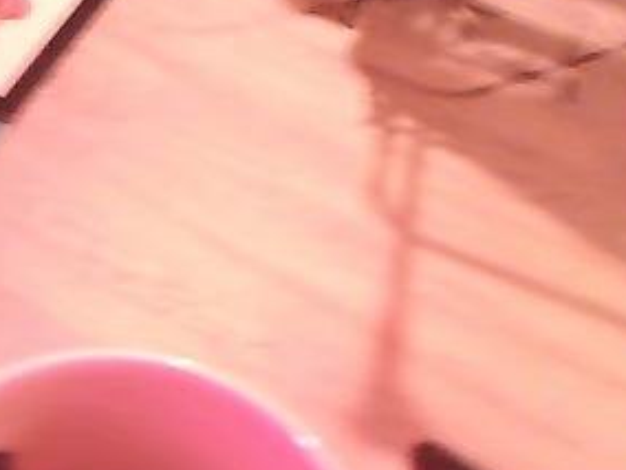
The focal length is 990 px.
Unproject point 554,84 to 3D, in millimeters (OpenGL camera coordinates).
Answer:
(371, 234, -1634)

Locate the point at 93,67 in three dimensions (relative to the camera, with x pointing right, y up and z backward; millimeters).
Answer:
(-298, 230, -1339)

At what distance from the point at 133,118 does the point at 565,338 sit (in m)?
0.621

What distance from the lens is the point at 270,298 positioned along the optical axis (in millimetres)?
1200

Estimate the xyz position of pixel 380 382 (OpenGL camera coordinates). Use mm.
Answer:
(77, -173, -1181)

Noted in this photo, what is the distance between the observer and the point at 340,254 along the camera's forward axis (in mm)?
1279

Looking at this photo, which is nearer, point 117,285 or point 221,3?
point 117,285

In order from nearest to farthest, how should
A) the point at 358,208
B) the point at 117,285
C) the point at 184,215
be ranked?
the point at 117,285 < the point at 184,215 < the point at 358,208

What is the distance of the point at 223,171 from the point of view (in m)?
1.300

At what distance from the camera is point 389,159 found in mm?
1416

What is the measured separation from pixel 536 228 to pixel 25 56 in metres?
0.735

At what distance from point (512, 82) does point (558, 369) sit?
1.707ft

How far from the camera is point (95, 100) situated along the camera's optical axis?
1302 mm

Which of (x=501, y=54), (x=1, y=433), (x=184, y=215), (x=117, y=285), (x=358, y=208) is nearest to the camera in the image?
(x=1, y=433)

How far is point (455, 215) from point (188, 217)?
37.8 centimetres

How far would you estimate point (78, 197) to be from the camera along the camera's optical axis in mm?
1191

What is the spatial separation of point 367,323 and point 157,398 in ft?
3.493

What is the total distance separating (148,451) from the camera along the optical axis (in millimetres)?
180

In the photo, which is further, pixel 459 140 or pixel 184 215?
pixel 459 140

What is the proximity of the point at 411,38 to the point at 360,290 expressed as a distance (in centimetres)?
52.0

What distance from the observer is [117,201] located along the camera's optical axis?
1.208 meters

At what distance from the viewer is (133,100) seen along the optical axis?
4.348 ft

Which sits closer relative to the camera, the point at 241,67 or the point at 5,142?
the point at 5,142
